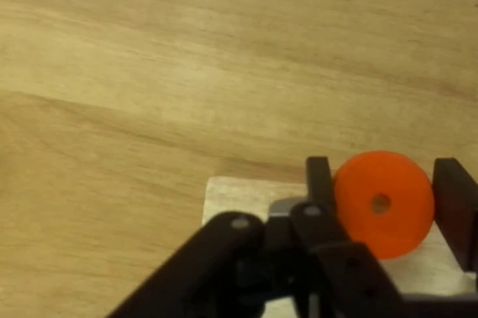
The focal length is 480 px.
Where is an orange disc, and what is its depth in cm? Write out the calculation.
Position in the image: (381, 182)
Edge pixels: (377, 151), (392, 256)
Apparent size = √((392 − 377)² + (256 − 151)²) = 106 px
Real size ≈ 3.7 cm
Distance from the camera = focal length × real size ÷ apparent size = 480 × 3.7 ÷ 106 = 16.8 cm
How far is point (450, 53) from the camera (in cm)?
21.7
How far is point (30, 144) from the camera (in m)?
0.207
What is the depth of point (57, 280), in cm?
19.7
